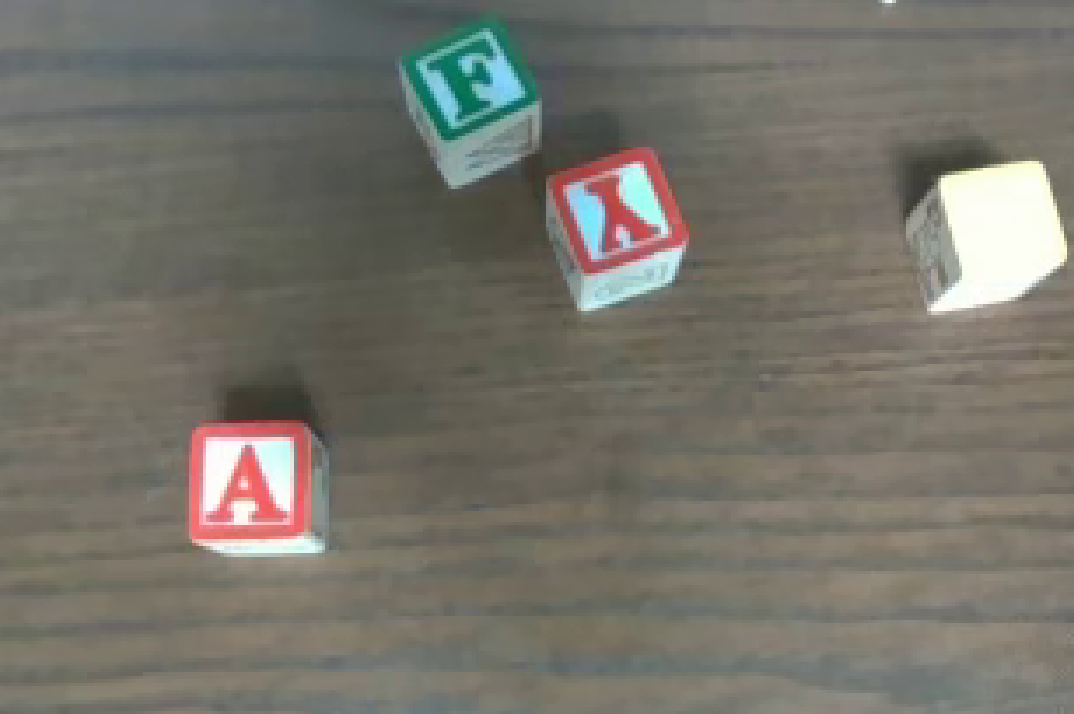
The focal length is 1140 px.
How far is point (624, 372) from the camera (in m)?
0.327
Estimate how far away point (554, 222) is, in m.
0.308
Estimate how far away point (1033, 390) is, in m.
0.328
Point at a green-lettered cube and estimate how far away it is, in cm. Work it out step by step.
Location: (470, 82)
Edges: (443, 40), (505, 165)
Span in the image = sqrt((505 - 443)^2 + (165 - 40)^2) = 140 px
True span ≈ 3.9 cm
Distance from the camera = focal length * true span / span in the image = 1140 * 3.9 / 140 = 31.8 cm
